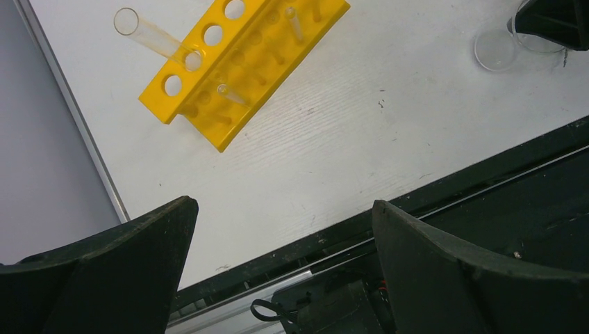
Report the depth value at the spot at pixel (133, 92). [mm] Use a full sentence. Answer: The distance between the lens and the spot at pixel (133, 92) is 402 mm.
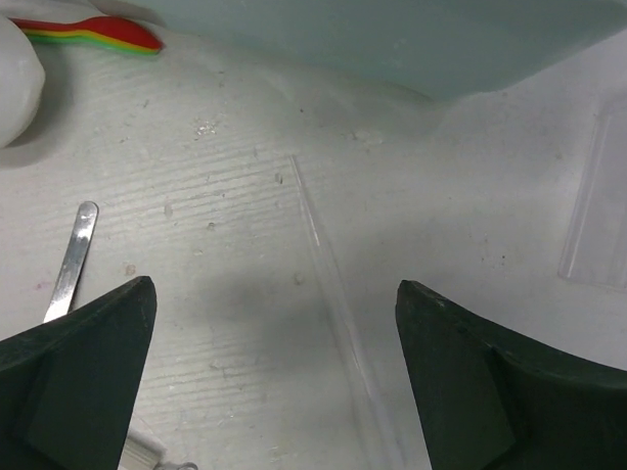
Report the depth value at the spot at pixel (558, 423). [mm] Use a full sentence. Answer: The distance between the lens and the spot at pixel (558, 423) is 66 mm.
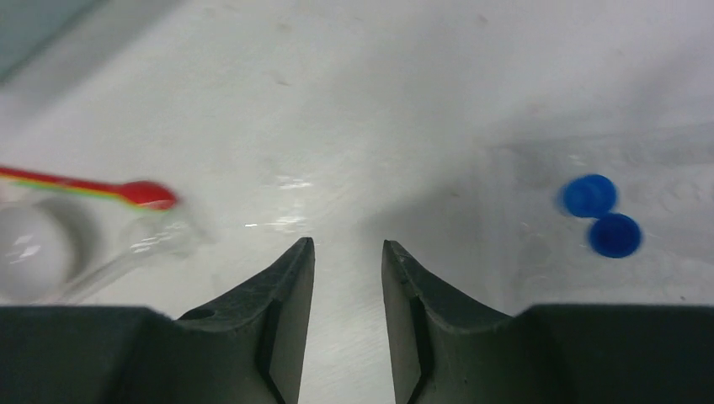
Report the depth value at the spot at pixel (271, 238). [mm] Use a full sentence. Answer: The distance between the lens and the spot at pixel (271, 238) is 216 mm.
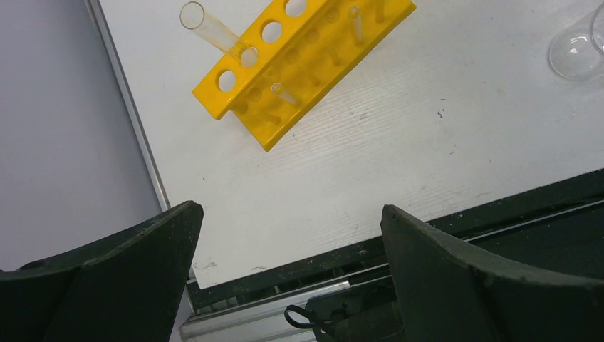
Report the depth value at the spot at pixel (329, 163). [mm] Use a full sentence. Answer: The distance between the lens and the spot at pixel (329, 163) is 372 mm.
